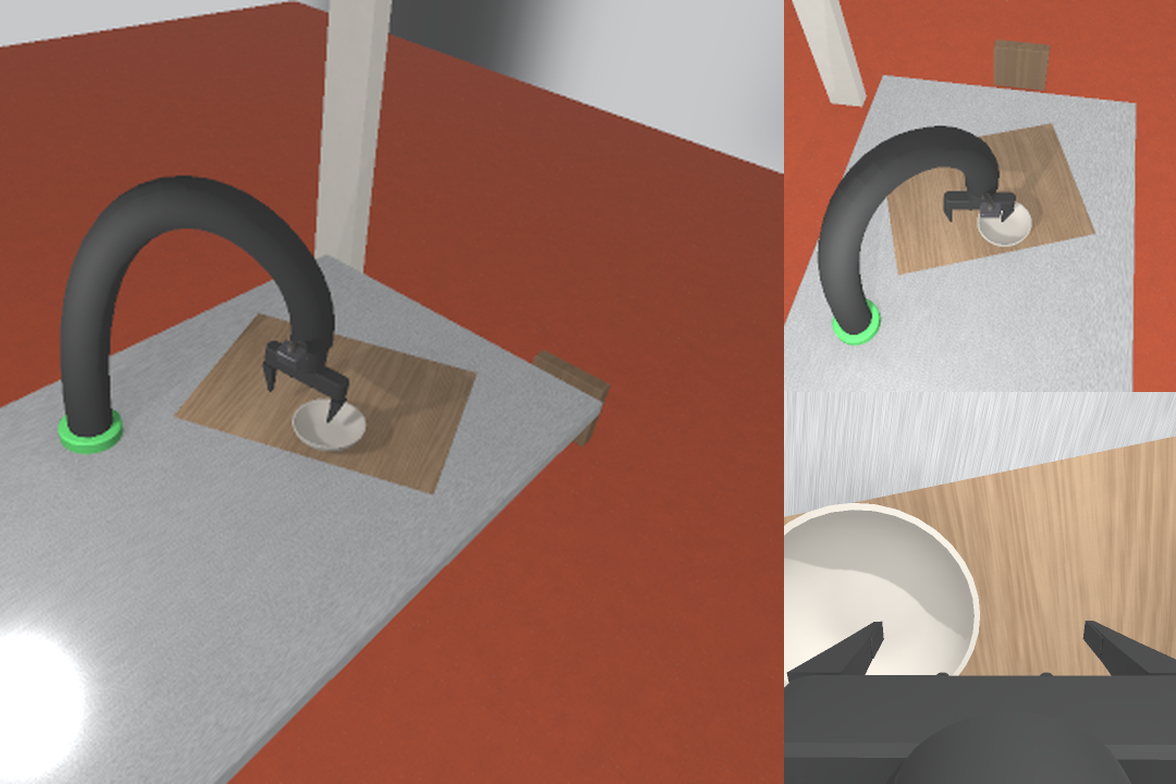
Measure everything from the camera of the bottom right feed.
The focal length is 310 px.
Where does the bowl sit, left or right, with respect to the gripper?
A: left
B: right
A
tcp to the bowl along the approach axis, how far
18 mm
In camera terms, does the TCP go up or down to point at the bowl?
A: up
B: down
A
